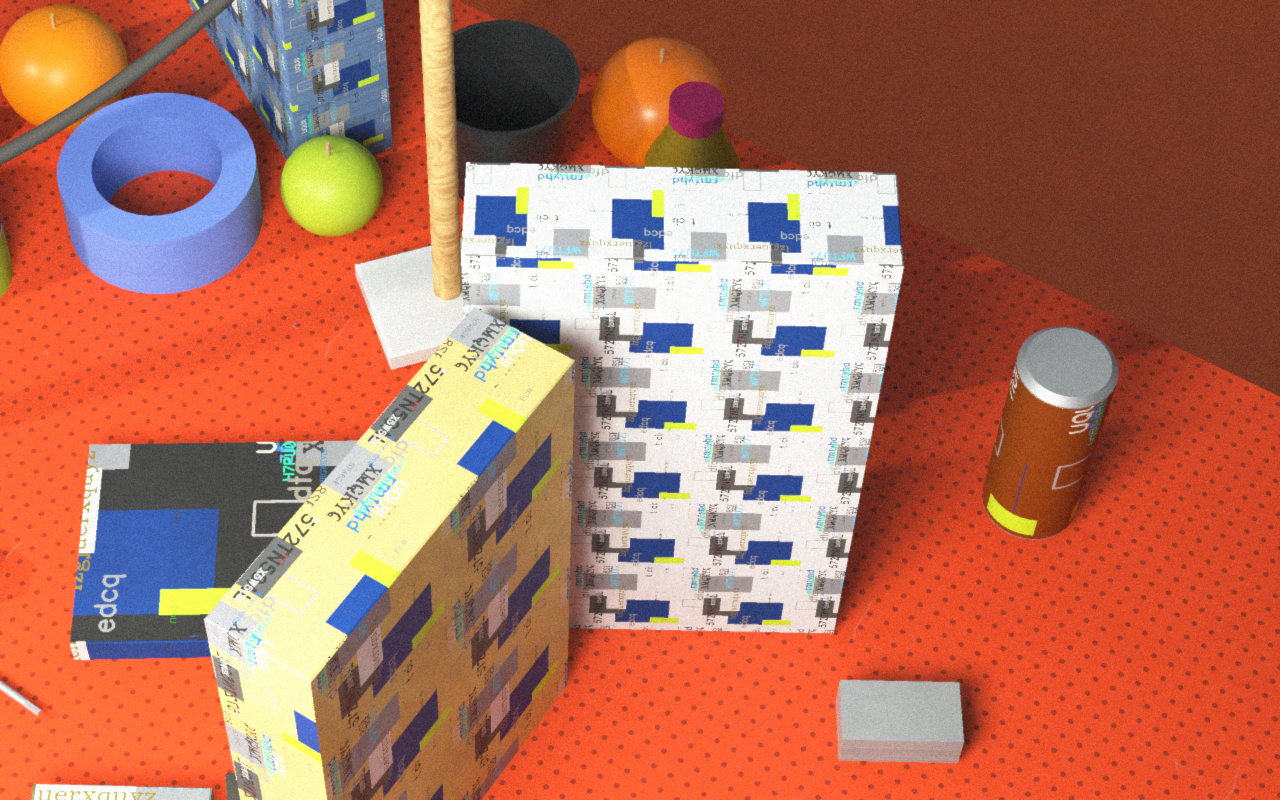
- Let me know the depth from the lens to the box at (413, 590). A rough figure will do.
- 1.1 meters
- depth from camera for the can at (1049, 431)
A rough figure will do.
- 1.3 meters
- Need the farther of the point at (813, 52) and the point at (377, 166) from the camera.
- The point at (813, 52)
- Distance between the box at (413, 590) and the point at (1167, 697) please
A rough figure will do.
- 0.5 meters
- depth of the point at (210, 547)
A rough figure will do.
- 1.4 meters
